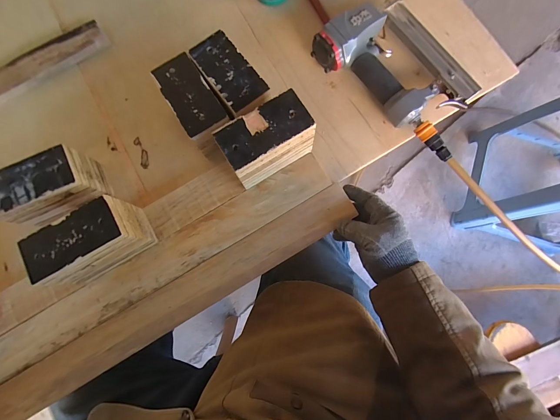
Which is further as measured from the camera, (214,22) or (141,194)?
(214,22)

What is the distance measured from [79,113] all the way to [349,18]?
1.509ft

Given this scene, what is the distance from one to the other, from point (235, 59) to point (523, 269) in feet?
3.749

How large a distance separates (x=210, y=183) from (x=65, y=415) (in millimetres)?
459

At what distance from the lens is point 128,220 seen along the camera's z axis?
1.163 ft

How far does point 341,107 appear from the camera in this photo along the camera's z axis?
0.459 metres

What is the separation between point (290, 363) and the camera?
0.368 m

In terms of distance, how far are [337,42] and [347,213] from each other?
254 mm

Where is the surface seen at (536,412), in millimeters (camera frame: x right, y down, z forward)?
(251, 198, 270)

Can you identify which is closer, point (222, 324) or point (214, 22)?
point (214, 22)

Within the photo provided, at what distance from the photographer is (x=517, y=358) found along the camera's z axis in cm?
77.2

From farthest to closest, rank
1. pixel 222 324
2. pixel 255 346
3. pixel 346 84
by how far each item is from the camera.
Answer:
1. pixel 222 324
2. pixel 346 84
3. pixel 255 346

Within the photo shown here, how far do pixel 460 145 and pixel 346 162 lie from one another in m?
0.842

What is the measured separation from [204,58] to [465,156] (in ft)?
3.359

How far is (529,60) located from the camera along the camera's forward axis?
3.383 feet

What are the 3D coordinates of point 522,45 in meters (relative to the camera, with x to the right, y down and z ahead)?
(0.936, -0.634, 1.068)

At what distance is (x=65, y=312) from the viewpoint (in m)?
0.394

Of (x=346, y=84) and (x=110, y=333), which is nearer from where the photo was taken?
(x=110, y=333)

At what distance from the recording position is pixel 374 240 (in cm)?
35.9

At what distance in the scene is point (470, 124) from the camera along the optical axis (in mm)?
1020

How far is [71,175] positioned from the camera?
1.178ft

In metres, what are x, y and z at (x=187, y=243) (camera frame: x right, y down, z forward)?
(-0.136, 0.049, 0.406)

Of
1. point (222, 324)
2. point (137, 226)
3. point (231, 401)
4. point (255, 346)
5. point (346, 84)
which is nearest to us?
point (231, 401)
